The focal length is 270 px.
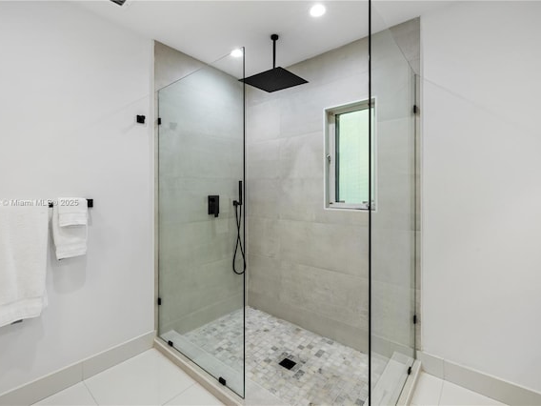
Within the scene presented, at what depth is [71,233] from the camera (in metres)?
1.70

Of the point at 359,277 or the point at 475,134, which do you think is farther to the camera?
the point at 359,277

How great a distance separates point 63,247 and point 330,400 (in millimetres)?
1904

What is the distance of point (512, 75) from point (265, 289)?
2441 mm

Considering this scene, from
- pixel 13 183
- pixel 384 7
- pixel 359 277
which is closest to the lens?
pixel 13 183

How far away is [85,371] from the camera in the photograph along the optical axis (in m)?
1.81

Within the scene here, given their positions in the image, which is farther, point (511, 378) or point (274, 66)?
point (274, 66)

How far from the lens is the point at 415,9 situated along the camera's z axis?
6.08 feet

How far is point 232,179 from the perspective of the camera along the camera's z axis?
72.6 inches

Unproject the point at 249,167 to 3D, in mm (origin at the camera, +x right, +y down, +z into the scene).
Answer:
(-220, -360, 2761)

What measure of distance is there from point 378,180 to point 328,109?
1.12 m

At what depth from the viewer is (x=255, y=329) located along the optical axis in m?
2.51

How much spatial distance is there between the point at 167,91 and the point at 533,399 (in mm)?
3109

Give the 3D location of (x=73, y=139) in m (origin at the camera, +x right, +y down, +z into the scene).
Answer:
(-1.30, -0.42, 1.76)

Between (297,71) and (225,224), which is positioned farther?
(297,71)

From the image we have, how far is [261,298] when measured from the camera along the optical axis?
9.16 feet

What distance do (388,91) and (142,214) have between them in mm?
1906

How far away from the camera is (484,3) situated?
5.63 ft

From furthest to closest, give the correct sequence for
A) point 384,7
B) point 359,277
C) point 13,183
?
1. point 359,277
2. point 384,7
3. point 13,183

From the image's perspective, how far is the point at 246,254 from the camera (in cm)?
218

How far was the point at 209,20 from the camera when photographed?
1.94 meters

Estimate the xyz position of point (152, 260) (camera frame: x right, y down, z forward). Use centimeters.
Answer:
(-98, 48, 224)

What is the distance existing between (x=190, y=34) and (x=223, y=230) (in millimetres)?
1536
